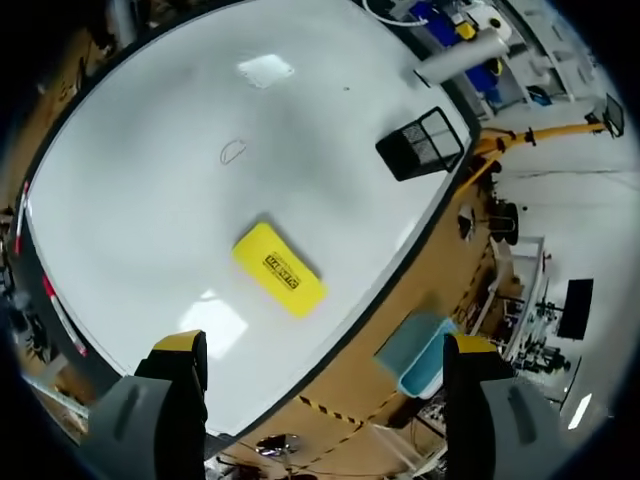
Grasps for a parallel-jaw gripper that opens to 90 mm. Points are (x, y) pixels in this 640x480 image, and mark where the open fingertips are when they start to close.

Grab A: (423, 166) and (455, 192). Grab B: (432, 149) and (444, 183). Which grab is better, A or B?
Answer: B

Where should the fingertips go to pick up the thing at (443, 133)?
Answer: [[404, 120], [438, 175]]

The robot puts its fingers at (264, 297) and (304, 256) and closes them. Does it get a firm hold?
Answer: Yes

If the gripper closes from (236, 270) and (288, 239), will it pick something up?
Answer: Yes

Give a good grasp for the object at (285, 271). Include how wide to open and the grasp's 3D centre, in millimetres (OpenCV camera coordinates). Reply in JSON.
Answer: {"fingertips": [[256, 292], [299, 249]], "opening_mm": 71, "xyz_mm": [-54, 30, 236]}

